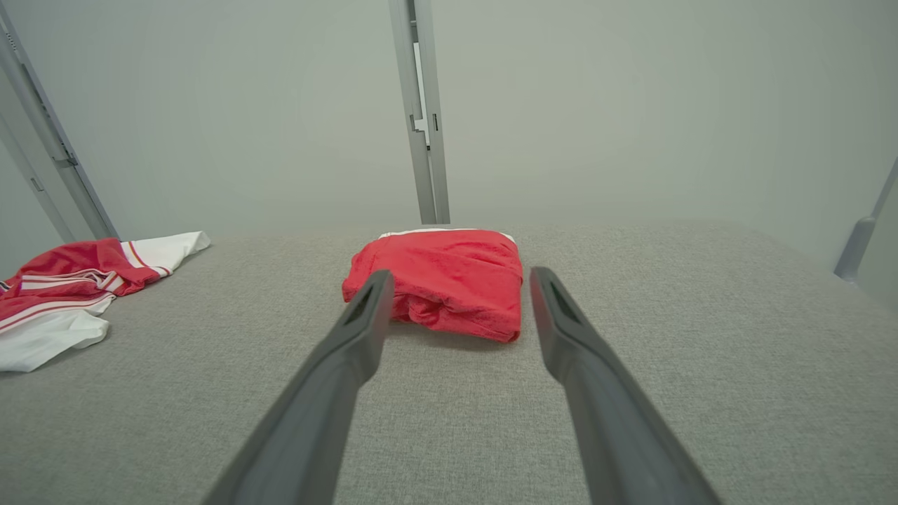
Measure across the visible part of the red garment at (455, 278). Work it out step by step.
Actual span ≈ 15.9 cm
Edge pixels: (352, 260), (519, 290)
Span in pixels = √((519 - 352)² + (290 - 260)²) = 170 px
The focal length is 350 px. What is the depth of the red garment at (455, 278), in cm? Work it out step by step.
Depth = focal length · actual span / span in pixels = 350 · 15.9 / 170 = 32.7 cm
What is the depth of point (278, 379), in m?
0.283
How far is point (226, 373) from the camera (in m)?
0.293
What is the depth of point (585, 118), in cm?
71.9
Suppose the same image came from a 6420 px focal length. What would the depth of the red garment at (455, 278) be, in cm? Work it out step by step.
Depth = focal length · actual span / span in pixels = 6420 · 15.9 / 170 = 600.5 cm
